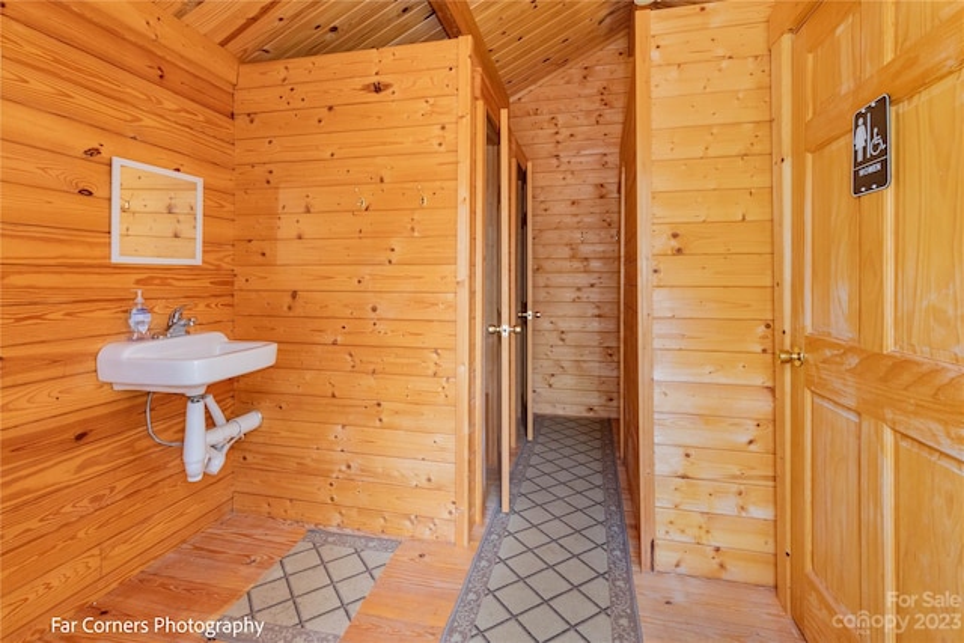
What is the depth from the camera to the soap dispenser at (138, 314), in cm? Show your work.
Edges: (141, 290), (133, 340)
True size across the view ≈ 19.2 cm
Size in the image = √((141 - 133)² + (340 - 290)²) = 51 px
Focal length ≈ 450 px
Distance = focal length × true size / size in the image = 450 × 19.2 / 51 = 169.4 cm
